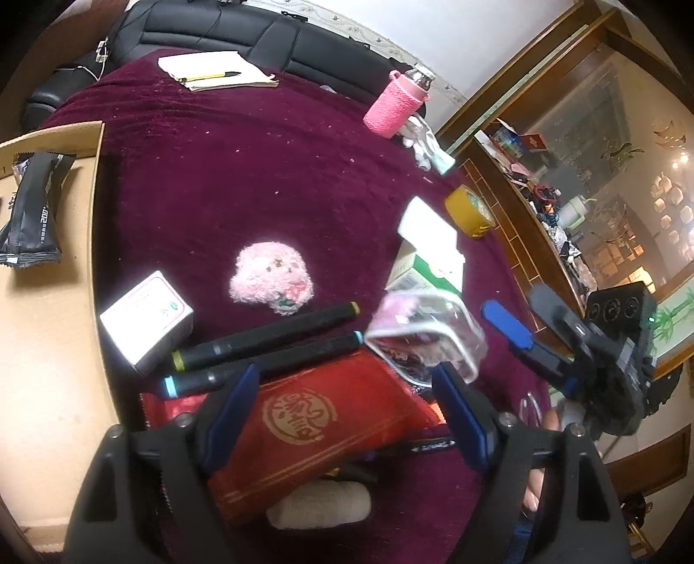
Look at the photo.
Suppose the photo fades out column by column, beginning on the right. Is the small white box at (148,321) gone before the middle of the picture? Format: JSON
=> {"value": "no"}
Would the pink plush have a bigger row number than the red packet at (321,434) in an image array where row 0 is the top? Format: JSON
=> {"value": "no"}
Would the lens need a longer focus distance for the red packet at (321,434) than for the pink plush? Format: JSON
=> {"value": "no"}
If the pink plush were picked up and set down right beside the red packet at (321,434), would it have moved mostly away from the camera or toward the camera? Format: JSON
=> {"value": "toward the camera"}
